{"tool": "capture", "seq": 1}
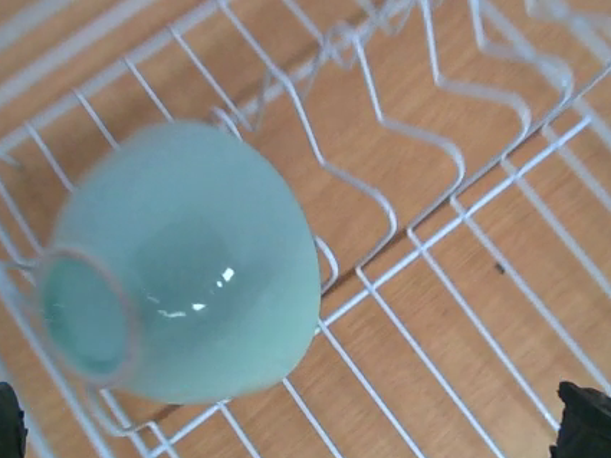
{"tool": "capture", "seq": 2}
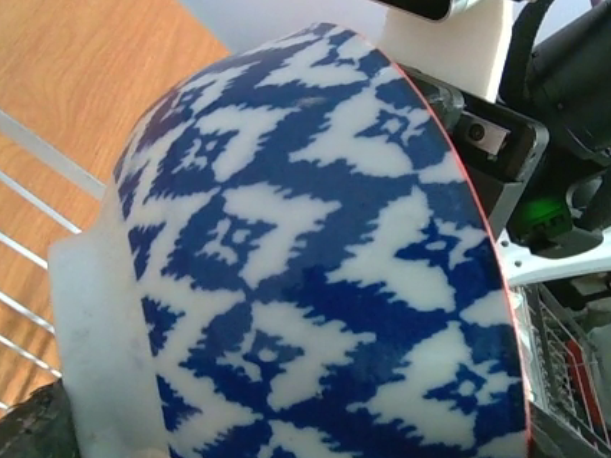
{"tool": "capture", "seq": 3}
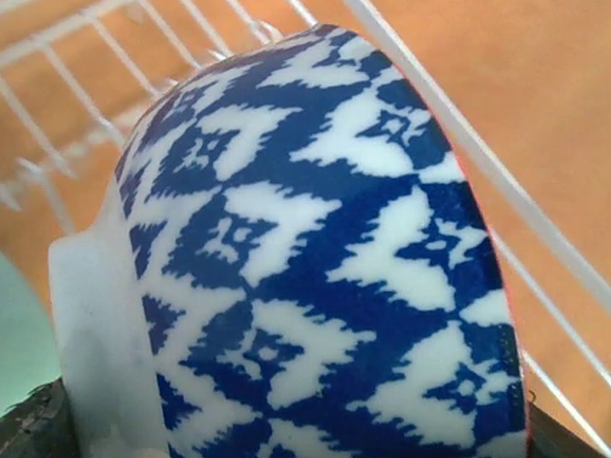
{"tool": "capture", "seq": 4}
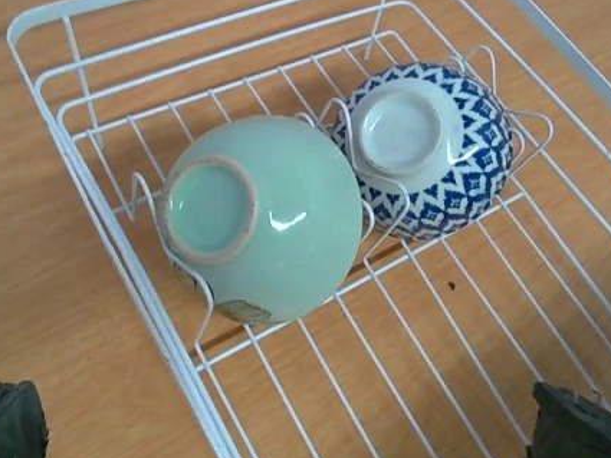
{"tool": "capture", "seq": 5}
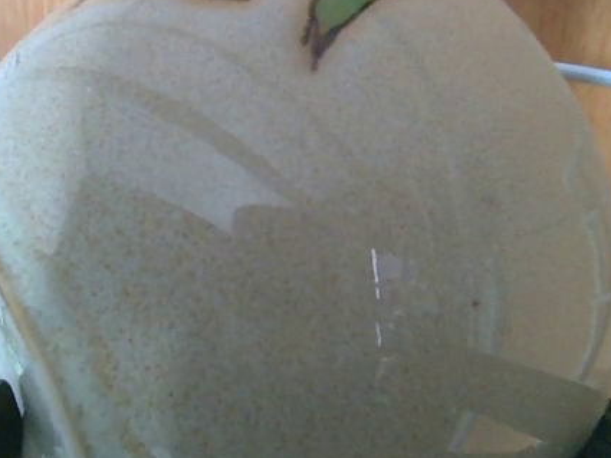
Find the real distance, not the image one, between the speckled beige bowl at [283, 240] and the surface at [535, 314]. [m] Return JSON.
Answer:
{"answer_m": 0.034}
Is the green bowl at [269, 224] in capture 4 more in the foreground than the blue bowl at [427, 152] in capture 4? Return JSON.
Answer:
{"answer": true}
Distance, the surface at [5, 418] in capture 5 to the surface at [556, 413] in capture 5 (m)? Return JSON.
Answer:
{"answer_m": 0.083}
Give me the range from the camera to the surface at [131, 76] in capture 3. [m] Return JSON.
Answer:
{"answer_m": 0.315}
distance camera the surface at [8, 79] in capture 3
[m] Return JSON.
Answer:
{"answer_m": 0.295}
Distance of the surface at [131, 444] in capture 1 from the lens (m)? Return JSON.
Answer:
{"answer_m": 0.274}
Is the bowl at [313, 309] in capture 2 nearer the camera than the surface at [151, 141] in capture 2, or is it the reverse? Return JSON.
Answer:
{"answer": "bowl at [313, 309] in capture 2"}
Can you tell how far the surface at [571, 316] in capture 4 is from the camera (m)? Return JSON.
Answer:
{"answer_m": 0.399}
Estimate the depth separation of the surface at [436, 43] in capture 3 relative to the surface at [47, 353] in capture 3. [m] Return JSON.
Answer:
{"answer_m": 0.200}
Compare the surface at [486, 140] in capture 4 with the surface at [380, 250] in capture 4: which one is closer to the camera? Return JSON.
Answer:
{"answer": "surface at [486, 140] in capture 4"}
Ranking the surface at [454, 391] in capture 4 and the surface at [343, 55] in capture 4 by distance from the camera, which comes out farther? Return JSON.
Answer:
{"answer": "surface at [343, 55] in capture 4"}
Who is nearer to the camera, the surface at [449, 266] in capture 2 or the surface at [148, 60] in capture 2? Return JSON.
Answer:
{"answer": "surface at [449, 266] in capture 2"}
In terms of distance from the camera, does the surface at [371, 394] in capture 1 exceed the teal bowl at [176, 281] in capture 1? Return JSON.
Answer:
{"answer": true}
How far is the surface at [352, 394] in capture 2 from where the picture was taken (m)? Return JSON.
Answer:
{"answer_m": 0.071}
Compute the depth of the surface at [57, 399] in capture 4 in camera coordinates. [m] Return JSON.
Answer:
{"answer_m": 0.305}
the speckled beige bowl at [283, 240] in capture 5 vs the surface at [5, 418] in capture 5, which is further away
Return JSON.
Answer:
{"answer": "surface at [5, 418] in capture 5"}
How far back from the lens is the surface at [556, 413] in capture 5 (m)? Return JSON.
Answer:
{"answer_m": 0.077}
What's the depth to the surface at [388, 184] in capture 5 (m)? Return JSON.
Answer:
{"answer_m": 0.066}
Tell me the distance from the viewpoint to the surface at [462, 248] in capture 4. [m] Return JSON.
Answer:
{"answer_m": 0.406}
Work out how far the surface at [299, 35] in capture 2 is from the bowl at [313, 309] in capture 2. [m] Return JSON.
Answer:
{"answer_m": 0.054}
